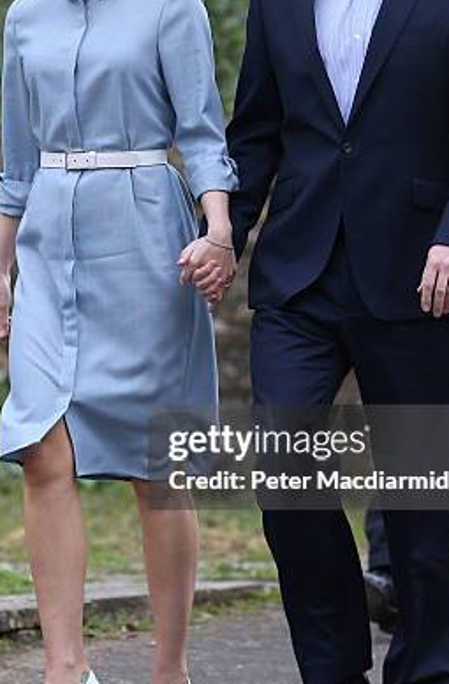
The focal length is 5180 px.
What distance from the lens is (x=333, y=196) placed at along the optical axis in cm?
1053

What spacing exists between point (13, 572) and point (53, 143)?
17.2 ft

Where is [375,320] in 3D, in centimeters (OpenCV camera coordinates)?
(31, -4, 1044)

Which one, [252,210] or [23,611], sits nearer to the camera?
[252,210]

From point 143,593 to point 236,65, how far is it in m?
8.42

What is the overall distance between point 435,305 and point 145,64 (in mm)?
828

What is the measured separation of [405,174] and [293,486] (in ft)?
2.20

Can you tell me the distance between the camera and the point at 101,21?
10.7 meters

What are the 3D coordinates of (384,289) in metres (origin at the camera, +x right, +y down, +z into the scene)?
(0.32, -0.11, 10.43)

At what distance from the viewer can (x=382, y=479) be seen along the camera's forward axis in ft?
34.7

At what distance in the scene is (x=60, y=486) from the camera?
34.3ft

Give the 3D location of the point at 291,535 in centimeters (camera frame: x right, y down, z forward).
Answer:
(13, 39, 1044)

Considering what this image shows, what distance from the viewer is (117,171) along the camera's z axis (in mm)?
10583

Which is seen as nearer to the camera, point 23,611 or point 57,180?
point 57,180

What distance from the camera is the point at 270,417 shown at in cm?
1050

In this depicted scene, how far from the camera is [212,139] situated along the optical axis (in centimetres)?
1061

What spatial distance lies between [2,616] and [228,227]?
3363 millimetres

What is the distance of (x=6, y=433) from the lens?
1043 cm

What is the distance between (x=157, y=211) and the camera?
34.7 feet

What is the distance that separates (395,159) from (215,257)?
427 millimetres

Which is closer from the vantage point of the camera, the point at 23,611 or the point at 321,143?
the point at 321,143
